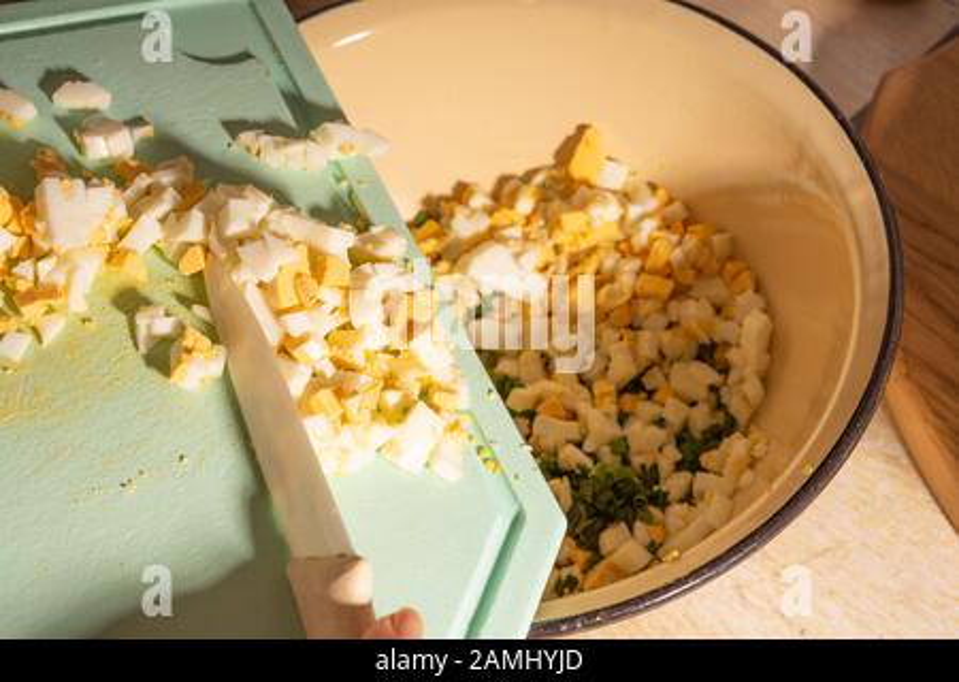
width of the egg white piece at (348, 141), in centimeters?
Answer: 1.1 centimeters
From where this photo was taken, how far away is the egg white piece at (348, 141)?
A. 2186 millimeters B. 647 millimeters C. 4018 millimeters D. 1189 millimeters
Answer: B
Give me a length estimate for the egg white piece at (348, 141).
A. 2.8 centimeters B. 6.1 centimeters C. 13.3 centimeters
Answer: A
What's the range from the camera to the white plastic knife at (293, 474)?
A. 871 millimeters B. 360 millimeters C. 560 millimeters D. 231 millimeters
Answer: C
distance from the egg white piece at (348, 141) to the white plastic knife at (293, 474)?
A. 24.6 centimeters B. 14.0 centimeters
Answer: B
